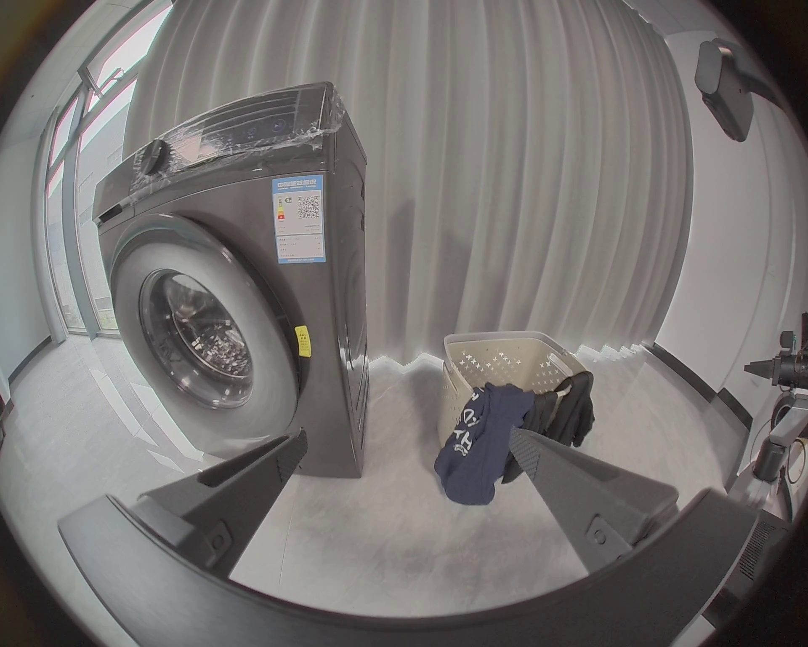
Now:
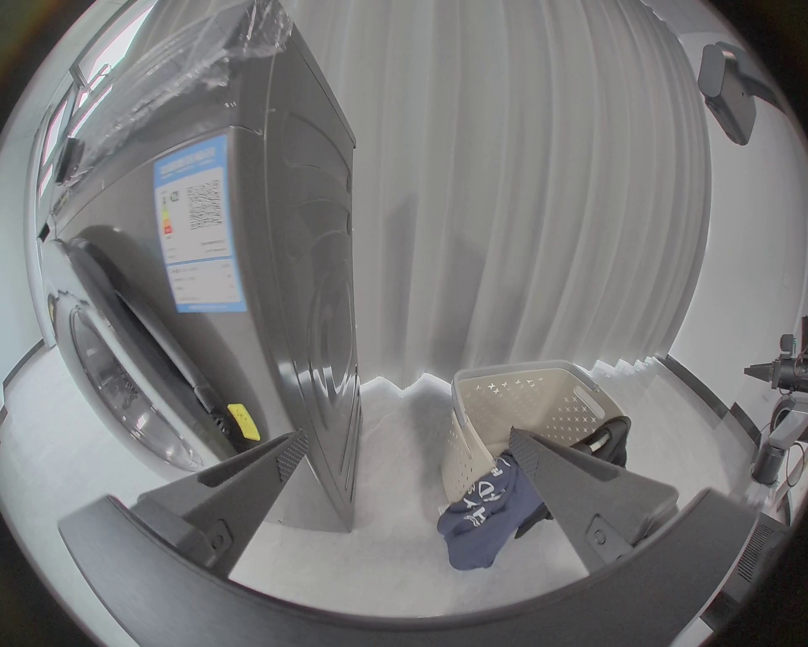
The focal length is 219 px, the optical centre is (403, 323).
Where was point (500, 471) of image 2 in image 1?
[477, 395]
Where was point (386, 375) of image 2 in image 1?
[389, 355]
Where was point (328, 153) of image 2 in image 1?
[354, 175]
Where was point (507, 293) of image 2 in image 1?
[492, 281]
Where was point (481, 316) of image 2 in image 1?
[469, 300]
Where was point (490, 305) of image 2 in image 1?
[477, 290]
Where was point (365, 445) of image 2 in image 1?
[372, 410]
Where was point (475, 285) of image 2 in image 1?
[463, 273]
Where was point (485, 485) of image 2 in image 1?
[468, 412]
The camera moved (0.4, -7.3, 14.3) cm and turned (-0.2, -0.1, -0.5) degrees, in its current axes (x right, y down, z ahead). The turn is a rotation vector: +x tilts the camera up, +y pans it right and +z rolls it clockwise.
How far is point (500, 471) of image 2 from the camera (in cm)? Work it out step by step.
In image 1: (477, 395)
Lens distortion: too large to triangulate
Depth ≈ 26.6 cm
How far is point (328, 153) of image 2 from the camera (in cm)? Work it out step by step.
In image 1: (354, 175)
Lens distortion: too large to triangulate
Depth ≈ 23.1 cm
